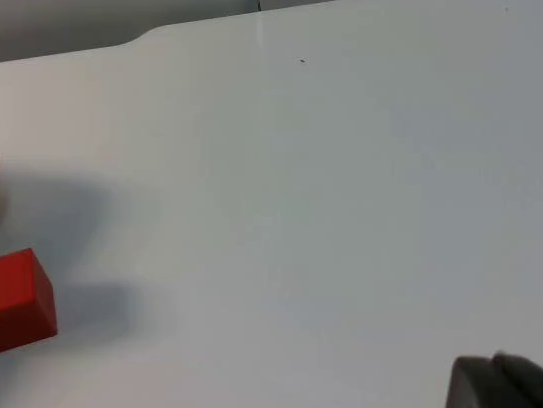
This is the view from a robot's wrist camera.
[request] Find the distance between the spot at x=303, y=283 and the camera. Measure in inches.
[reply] 18.2 in
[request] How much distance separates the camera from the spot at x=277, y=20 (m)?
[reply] 0.748 m
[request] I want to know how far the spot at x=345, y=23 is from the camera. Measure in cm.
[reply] 73.1 cm
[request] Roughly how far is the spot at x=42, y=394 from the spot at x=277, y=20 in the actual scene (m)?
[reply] 0.512 m
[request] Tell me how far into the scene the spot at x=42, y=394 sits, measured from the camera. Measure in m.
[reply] 0.412 m
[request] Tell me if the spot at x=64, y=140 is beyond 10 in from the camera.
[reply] yes
